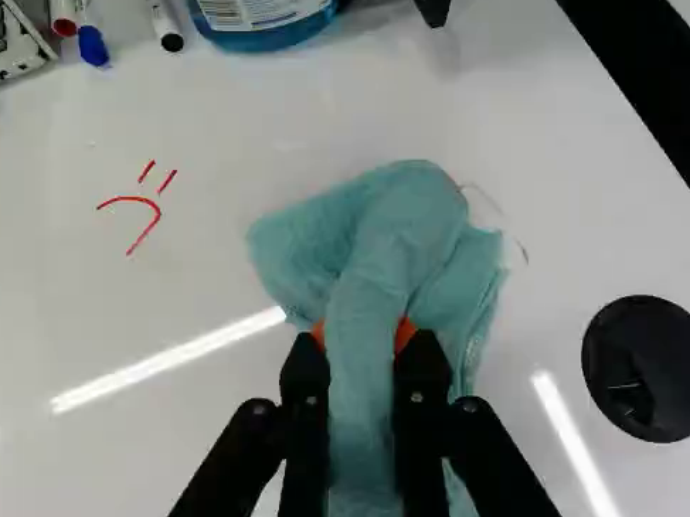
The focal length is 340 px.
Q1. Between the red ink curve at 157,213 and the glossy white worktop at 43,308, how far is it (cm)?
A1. 9.8 cm

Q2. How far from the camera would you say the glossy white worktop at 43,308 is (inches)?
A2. 9.4 in

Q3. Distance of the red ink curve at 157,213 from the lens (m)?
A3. 0.249 m

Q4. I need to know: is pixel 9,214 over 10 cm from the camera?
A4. yes

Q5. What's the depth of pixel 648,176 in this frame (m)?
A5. 0.233 m

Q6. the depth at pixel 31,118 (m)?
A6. 0.274 m

